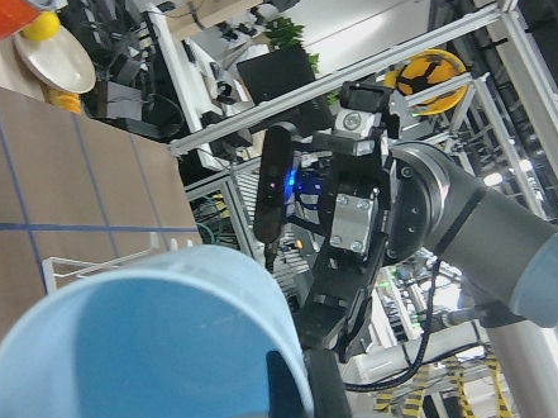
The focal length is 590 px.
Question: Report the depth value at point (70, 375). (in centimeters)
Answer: It's about 18.2 centimeters away.

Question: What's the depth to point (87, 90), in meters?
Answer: I'd say 1.207 meters.

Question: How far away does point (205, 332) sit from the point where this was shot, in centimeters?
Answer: Roughly 22.6 centimeters from the viewpoint.

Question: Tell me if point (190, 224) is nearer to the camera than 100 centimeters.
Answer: Nope.

